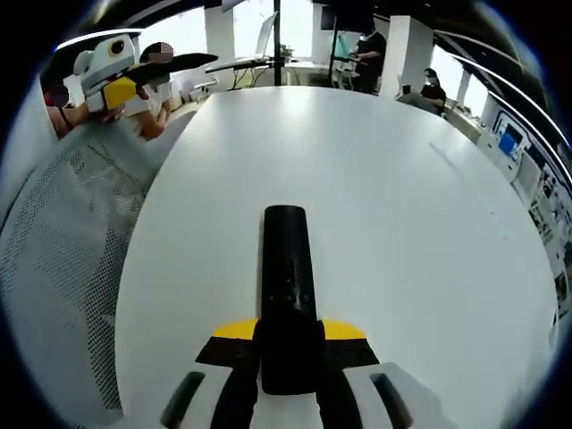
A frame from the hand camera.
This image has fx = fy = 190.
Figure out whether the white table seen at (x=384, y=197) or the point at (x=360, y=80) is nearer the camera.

the white table seen at (x=384, y=197)

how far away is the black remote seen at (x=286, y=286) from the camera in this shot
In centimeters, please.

roughly 11.5 cm

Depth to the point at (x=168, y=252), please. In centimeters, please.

roughly 15.7 cm

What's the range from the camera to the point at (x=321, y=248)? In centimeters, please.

roughly 16.3 cm

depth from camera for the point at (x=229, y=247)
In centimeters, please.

roughly 16.3 cm

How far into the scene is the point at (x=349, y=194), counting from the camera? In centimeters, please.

roughly 20.6 cm

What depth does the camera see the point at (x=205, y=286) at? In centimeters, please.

roughly 14.0 cm

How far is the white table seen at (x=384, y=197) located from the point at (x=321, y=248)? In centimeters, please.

roughly 11.4 cm

